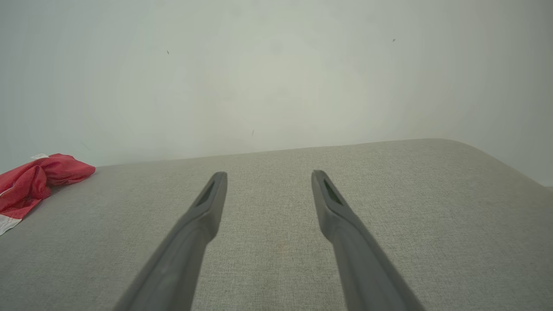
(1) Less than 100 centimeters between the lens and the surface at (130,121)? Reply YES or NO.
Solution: YES.
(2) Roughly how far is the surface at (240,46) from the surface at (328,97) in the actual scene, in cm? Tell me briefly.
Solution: 26.1 centimeters
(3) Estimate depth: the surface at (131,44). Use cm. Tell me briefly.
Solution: 55.4 centimeters or so.
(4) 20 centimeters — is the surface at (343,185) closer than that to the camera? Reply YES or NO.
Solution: NO.
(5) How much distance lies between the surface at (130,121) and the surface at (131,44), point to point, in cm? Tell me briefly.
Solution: Roughly 21.9 centimeters.
